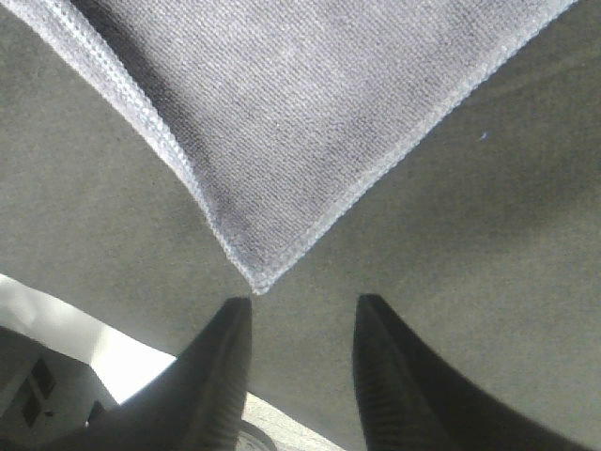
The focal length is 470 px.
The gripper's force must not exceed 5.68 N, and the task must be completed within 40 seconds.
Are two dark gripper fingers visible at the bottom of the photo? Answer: Yes, two dark gripper fingers are visible there.
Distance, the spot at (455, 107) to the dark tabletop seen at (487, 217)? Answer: About 45 mm.
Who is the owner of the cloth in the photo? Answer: The photo cannot show that.
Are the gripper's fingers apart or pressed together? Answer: Apart
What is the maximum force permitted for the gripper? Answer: 5.68 N
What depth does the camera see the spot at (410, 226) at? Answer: About 177 mm.
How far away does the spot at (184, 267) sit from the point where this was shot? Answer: About 187 mm.
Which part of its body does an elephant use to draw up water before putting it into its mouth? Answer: An elephant uses its trunk to draw up water.
